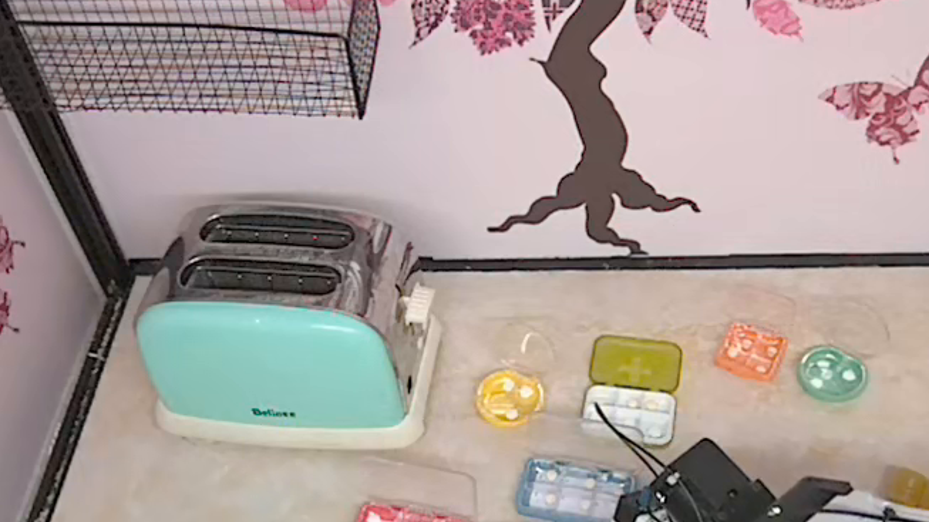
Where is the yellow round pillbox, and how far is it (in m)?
(510, 400), 1.093 m
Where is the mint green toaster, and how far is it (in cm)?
(276, 323), 97.9 cm
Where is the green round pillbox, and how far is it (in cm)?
(828, 373), 112.6 cm
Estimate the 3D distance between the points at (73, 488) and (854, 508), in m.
0.78
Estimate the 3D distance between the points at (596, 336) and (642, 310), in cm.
7.4
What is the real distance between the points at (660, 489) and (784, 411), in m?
0.36
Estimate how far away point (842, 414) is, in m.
1.10
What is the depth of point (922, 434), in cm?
109.0
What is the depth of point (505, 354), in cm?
114.0
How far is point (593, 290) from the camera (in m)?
1.23
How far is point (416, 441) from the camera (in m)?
1.05
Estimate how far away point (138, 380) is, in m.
1.01
